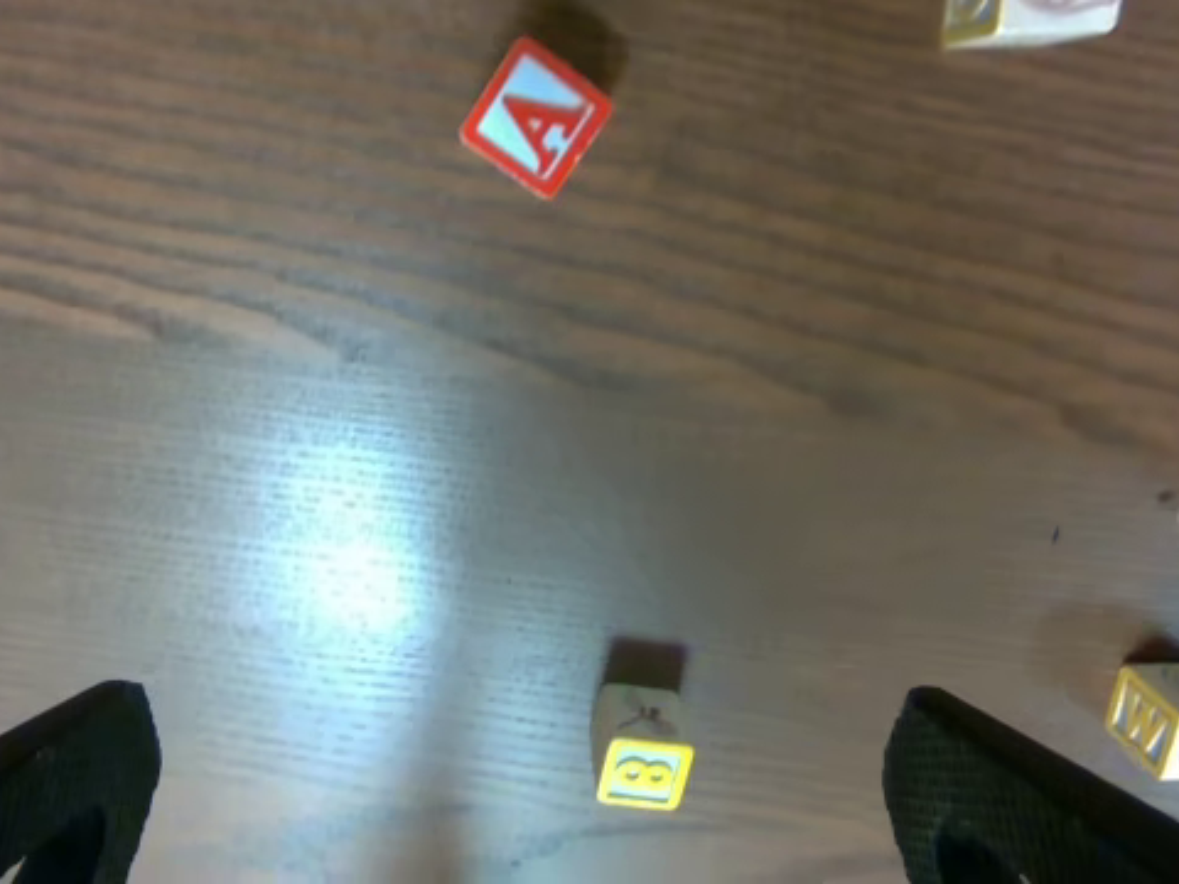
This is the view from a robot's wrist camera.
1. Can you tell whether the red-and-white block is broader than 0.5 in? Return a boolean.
True
